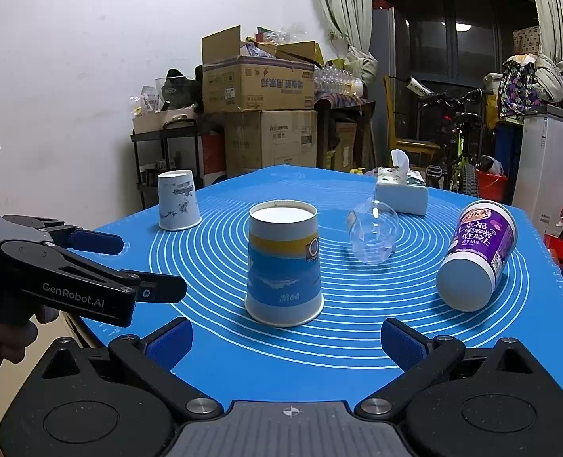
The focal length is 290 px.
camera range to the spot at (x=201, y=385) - 170 millimeters
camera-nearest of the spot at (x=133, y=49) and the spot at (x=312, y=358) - the spot at (x=312, y=358)
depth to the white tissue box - 457 millimeters
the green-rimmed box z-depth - green-rimmed box not visible
